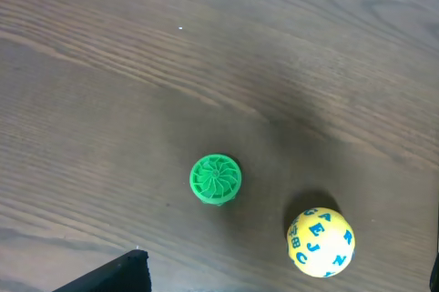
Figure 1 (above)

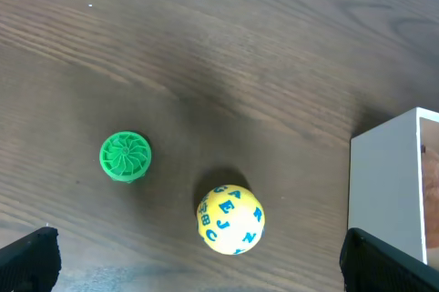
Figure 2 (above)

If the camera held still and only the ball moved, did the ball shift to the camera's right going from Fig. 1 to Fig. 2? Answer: No
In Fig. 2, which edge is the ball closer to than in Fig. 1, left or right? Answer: Left
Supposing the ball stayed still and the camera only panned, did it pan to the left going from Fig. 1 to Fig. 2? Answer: No
